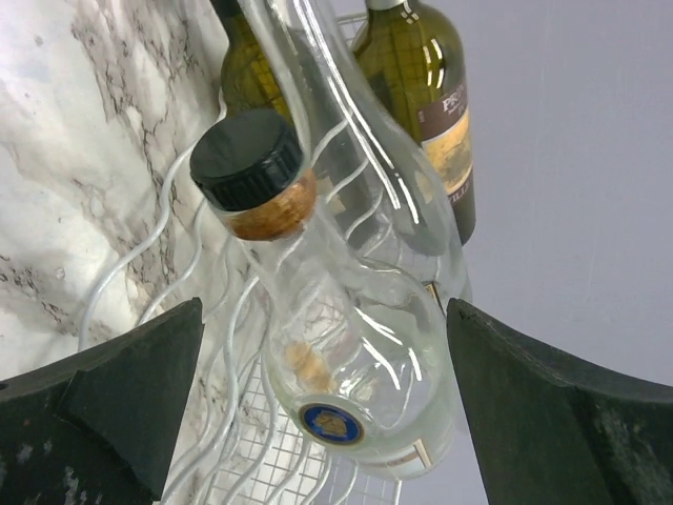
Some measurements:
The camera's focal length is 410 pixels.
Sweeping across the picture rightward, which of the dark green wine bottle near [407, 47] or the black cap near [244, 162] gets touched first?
the black cap

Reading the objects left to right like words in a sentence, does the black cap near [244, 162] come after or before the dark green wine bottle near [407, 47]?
before

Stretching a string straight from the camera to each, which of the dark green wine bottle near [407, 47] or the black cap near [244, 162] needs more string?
the dark green wine bottle

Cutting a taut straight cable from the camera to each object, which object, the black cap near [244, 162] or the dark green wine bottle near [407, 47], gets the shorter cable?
the black cap

